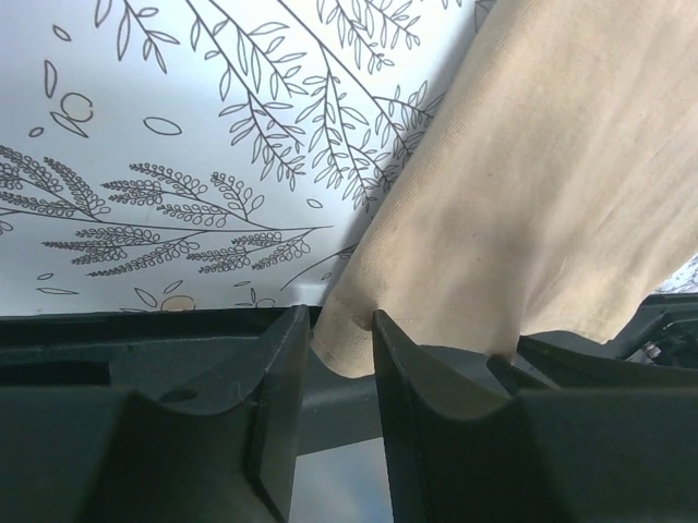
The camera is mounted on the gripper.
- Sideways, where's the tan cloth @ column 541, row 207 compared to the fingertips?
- The left/right displacement of the tan cloth @ column 541, row 207 relative to the tool tip is 7.6 cm to the right.
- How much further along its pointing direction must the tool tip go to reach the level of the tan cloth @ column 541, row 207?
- To be level with the tan cloth @ column 541, row 207, the gripper must still advance 3.7 cm.
